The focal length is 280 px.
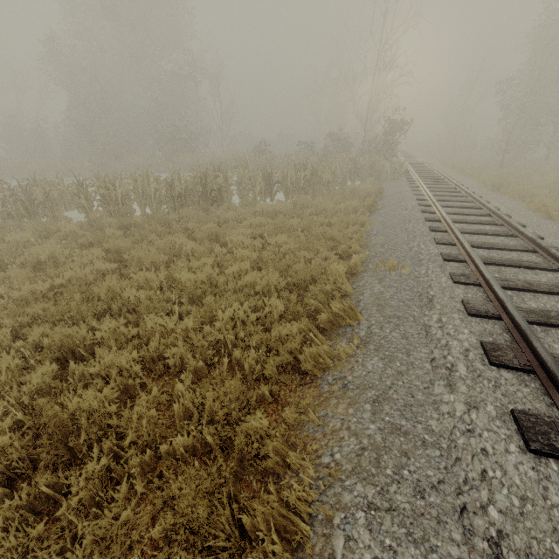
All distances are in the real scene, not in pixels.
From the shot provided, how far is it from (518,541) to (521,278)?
4.61 m

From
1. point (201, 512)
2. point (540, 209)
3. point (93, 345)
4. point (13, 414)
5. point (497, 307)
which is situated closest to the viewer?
point (201, 512)

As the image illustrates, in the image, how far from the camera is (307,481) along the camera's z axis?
2283mm

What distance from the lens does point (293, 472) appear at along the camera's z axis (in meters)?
2.65

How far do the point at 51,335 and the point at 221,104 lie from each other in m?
33.4

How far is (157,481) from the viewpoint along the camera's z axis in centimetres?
270

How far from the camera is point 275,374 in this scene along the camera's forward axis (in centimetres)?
380

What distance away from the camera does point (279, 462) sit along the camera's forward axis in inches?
105

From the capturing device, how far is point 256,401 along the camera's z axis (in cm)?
359

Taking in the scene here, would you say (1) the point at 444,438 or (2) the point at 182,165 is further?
(2) the point at 182,165

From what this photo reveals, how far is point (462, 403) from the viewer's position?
9.27 feet

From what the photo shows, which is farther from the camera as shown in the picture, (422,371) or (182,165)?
(182,165)

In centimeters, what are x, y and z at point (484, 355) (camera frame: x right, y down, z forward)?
(244, 91, 332)

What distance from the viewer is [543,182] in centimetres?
1539

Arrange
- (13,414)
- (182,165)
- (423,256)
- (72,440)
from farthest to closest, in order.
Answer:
(182,165) → (423,256) → (13,414) → (72,440)

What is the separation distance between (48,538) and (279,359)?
8.78ft

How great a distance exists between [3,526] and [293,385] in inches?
113

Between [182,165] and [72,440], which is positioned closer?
[72,440]

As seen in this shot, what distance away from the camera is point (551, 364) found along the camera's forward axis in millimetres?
2875

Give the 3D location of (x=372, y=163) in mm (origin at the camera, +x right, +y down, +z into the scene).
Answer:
(5824, -7246, 17500)

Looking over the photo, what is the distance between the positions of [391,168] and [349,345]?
16.0 m

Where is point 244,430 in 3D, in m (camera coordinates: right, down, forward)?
(-0.33, 1.45, 2.69)
